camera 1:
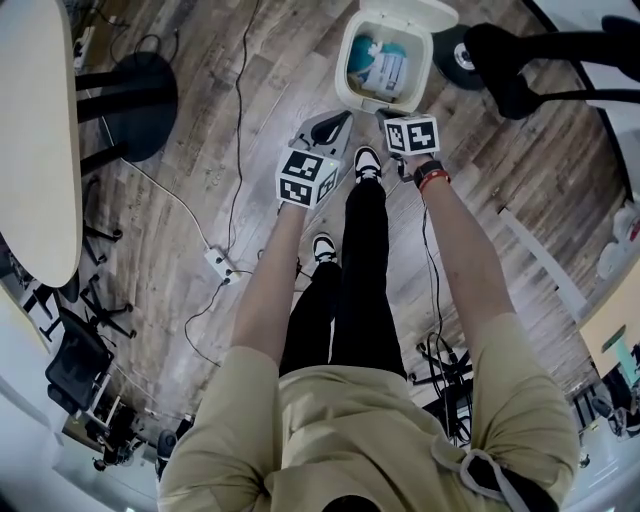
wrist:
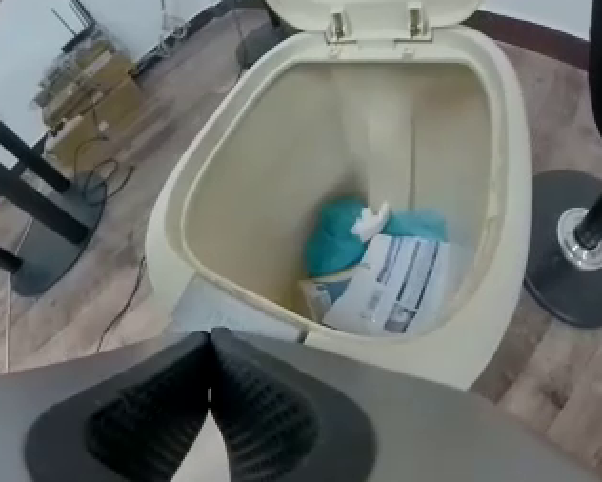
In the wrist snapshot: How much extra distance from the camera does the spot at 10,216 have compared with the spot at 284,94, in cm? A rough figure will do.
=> 86 cm farther.
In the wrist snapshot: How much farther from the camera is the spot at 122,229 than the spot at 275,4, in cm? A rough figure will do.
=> It's 60 cm deeper.
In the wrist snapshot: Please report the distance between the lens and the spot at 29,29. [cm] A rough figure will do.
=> Around 88 cm.
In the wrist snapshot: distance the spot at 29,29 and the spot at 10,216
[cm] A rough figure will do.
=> Approximately 114 cm.
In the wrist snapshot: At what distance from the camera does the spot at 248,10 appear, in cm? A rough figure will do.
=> Its depth is about 146 cm.
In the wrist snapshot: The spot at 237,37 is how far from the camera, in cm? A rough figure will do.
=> Approximately 129 cm.
